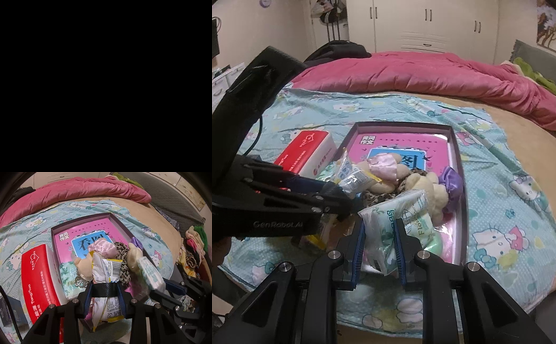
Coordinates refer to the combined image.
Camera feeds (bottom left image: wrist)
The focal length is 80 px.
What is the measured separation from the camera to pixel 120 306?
8.7 centimetres

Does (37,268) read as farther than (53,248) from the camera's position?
No

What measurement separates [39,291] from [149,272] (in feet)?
0.564

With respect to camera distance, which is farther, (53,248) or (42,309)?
(53,248)

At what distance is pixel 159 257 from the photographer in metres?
0.287

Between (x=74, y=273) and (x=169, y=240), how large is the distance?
1.989ft

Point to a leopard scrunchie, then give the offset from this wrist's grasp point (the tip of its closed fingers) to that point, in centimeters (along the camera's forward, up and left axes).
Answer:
[123, 251], offset (4.3, 6.3, -4.0)

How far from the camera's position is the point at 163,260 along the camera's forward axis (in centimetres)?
28.9

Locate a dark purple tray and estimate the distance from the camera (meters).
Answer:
[82,221], 0.246 meters

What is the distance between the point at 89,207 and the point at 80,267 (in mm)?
339

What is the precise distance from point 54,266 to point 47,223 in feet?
0.773

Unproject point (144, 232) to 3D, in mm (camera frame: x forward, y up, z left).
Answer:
(328, 151, -181)

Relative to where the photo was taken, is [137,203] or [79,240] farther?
[137,203]

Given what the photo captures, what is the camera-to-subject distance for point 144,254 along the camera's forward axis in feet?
0.722

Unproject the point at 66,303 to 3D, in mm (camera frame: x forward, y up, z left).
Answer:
(107, -61, 61)

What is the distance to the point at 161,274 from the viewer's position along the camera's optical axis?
260 mm

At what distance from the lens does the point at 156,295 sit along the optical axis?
0.297 ft

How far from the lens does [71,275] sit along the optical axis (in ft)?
0.464

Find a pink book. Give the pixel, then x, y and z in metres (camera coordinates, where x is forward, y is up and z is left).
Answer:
(79,234), at (0.236, 0.096, 0.081)

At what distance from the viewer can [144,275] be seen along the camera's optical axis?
117 mm

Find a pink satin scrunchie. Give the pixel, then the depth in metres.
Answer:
(102, 247), 0.153 metres

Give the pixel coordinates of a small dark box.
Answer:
(19, 314)

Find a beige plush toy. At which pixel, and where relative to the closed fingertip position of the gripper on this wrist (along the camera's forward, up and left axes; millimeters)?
(134, 254), offset (23, 55, -57)
